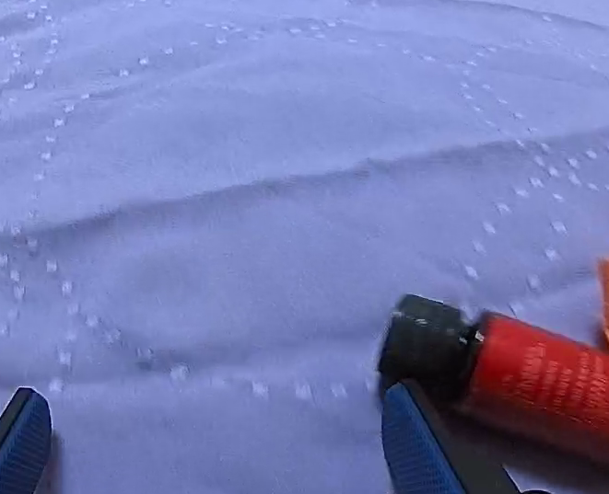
Input: How far do you reckon the surface at (199, 404) is from the surface at (301, 159), in centimeters?
Output: 8.0
Input: Compare the surface at (97, 324) with the surface at (269, 160): which one is closer to the camera?
Output: surface at (97, 324)
Input: How far does the camera sit from the surface at (342, 252), in centimeters?
Output: 14.6
Input: what depth is the surface at (301, 159) at
Measure in centimeters.
Output: 16.7
Input: Tell me how far it is between the surface at (97, 324) and the surface at (276, 85). Measure in centimeters.
Output: 10.3
Input: Estimate depth: the surface at (549, 336). Measure in centimeters.
Output: 11.3
Input: Please report the distance between the lens and the surface at (276, 85). Measure in centimeters.
Output: 18.9
Input: Depth estimate for the surface at (199, 404), please. Measure in centimeters.
Output: 11.9
